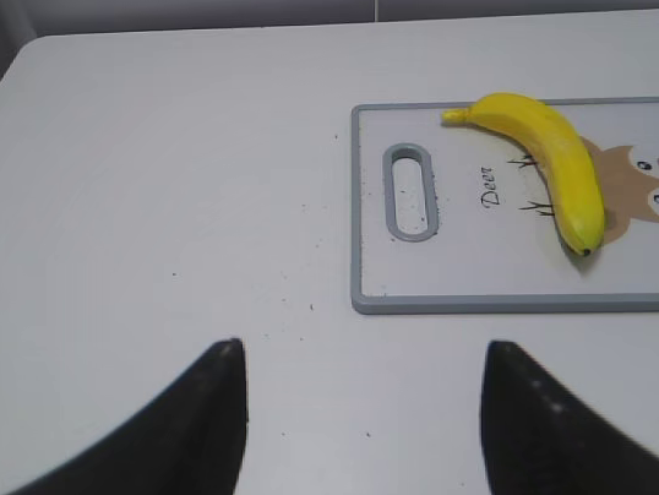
Out of point <613, 48> and point <344, 191>, which is closer in?
point <344, 191>
So how far is the cutting board at <448, 292> from point <75, 107> (cm)? Just the number.
40.2
In the actual world, point <457, 283> is how far from point <212, 49> (cm)? Just the number.
38.7
At what distance from the camera does point <457, 283> appear (cm)? Just the number.
42.1
Depth estimate for point <75, 107>, please. [cm] Just the number.
58.5
For this image, determine the depth of the cutting board at <448, 292>. [cm] Just the number.
41.8
Looking at this photo, what's the depth of point <146, 49> (cm)? Just the number.
64.7
